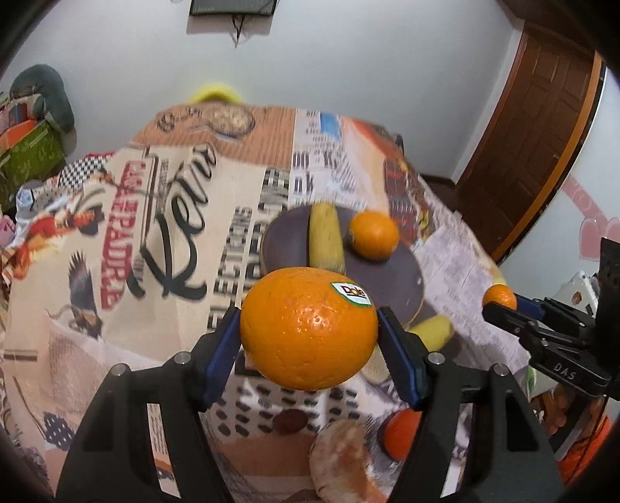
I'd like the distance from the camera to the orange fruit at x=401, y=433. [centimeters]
~12.6 cm.
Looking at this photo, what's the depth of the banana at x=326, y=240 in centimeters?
~24.5 cm.
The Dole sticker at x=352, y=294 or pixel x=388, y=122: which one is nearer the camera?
The Dole sticker at x=352, y=294.
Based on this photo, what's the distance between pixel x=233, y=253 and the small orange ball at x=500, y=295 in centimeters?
~26.7 cm.
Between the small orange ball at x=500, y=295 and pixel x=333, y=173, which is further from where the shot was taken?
Pixel x=333, y=173.
